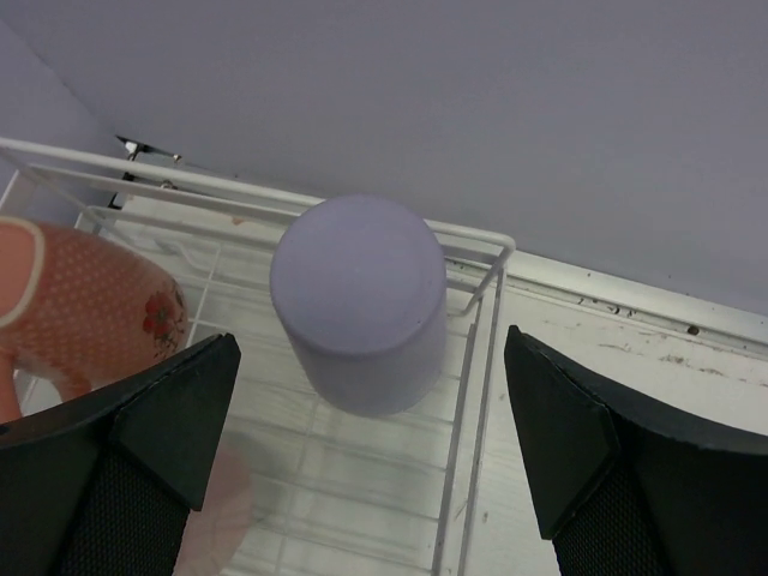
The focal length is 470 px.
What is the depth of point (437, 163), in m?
0.276
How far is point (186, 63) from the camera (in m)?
0.252
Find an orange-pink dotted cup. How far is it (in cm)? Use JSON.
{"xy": [90, 312], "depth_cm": 20.8}
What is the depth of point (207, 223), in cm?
35.0
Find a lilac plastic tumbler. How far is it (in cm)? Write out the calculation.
Position in the image: (361, 301)
Edge pixels: (274, 306), (445, 306)
Apparent size = 445 - 274 = 171 px
Actual size ~ 5.8 cm
Distance = focal length * actual size / apparent size = 470 * 5.8 / 171 = 15.9 cm
